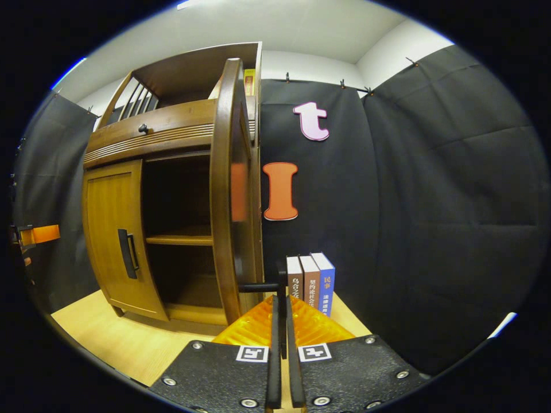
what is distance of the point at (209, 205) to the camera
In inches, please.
The depth is 30.2 inches.
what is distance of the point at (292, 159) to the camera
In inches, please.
The depth is 38.3 inches.
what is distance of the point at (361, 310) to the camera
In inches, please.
The depth is 35.7 inches.
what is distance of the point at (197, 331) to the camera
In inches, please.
The depth is 18.0 inches.
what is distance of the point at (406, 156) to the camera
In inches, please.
The depth is 28.8 inches.
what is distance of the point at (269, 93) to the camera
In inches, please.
The depth is 38.6 inches.
